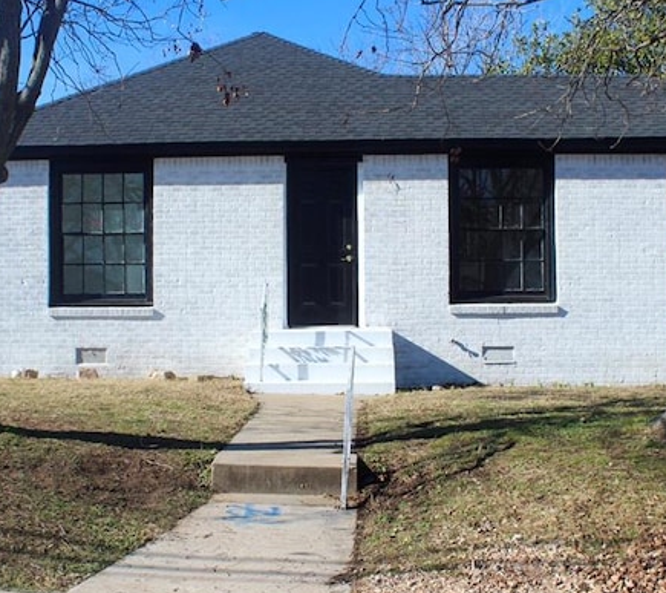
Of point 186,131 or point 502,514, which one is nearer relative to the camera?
point 502,514

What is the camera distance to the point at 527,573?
18.4ft

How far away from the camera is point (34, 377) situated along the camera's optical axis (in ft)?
45.8

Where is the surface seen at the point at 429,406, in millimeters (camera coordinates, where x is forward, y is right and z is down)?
(10967, 1074, 1227)

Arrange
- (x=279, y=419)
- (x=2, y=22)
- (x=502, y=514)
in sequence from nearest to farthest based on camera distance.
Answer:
1. (x=502, y=514)
2. (x=2, y=22)
3. (x=279, y=419)

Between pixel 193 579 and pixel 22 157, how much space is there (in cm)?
1000

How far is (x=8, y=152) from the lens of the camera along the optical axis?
8.37 metres

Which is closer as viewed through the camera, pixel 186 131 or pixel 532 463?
pixel 532 463

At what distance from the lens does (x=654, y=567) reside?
5.47 meters

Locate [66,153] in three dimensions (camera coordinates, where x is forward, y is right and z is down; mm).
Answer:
(14144, -3800, -2030)

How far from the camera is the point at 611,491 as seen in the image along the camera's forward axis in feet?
21.6

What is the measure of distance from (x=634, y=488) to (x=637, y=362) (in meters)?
7.48

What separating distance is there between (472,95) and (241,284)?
473 centimetres

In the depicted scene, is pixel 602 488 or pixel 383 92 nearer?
pixel 602 488

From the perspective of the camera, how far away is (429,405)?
1111 cm

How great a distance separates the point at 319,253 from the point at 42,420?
576 cm

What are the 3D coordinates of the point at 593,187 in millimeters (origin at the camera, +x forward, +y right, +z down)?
(13844, 3647, -1522)

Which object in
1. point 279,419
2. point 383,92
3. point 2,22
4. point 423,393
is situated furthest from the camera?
point 383,92

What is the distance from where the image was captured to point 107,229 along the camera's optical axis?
14.4 metres

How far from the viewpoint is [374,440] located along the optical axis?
30.1ft

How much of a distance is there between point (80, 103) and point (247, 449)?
8.66 meters

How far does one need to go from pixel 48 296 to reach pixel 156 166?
2.45 meters

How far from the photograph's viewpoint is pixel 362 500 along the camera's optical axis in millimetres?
7477
